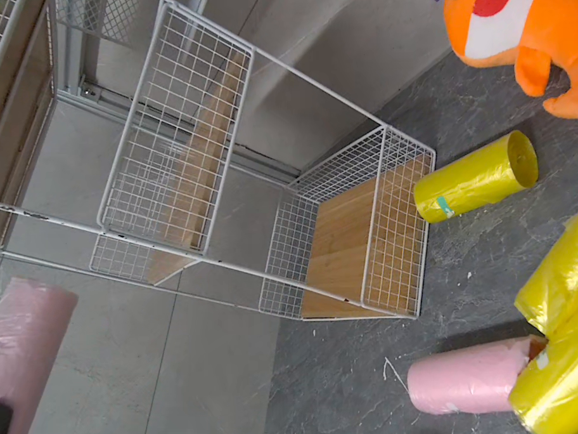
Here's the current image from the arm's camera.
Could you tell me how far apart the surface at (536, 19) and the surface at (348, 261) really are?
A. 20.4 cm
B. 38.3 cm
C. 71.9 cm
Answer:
B.
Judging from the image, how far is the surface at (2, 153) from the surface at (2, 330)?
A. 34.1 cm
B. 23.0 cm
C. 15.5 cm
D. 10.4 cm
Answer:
C.
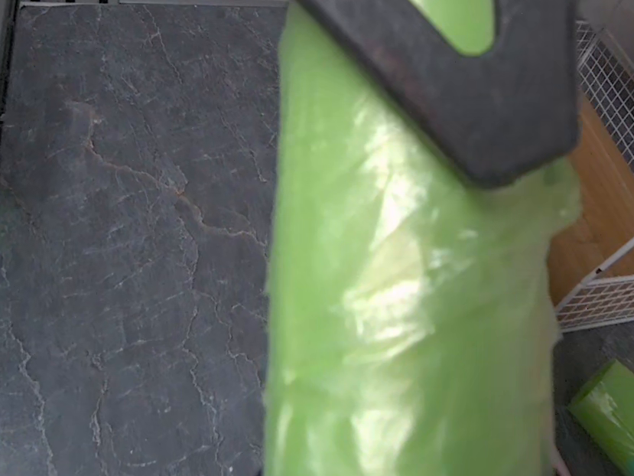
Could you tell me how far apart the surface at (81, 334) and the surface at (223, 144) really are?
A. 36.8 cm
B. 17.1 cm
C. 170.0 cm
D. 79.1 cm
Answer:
B.
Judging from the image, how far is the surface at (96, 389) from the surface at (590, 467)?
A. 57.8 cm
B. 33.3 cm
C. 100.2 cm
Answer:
B.
